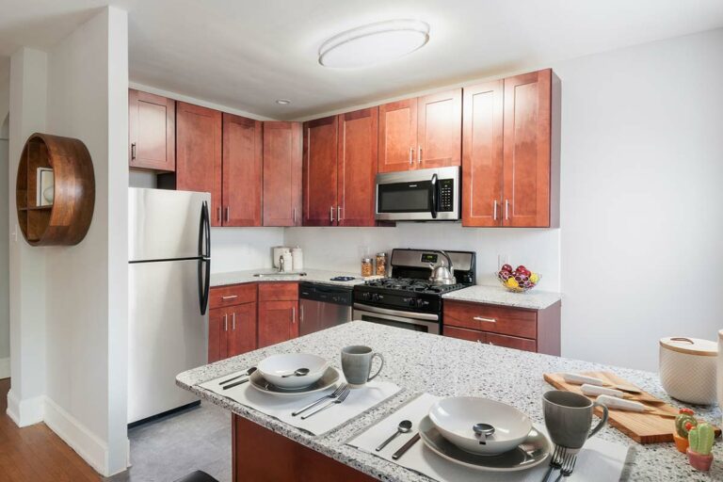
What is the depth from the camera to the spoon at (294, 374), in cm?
116.9
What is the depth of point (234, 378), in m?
1.279
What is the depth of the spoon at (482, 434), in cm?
86.0
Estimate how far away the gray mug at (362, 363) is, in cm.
115.2
